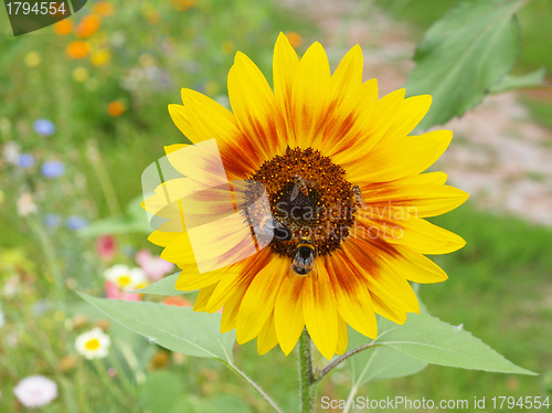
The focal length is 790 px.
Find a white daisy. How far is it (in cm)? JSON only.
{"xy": [35, 391], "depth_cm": 57.6}
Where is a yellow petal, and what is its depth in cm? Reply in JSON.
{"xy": [285, 83], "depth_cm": 32.3}
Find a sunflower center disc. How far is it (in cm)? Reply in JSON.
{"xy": [307, 201], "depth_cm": 34.9}
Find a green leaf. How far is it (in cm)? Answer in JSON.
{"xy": [445, 346], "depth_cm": 30.9}
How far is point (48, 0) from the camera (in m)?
0.35
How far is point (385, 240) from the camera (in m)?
0.33
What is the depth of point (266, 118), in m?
0.33
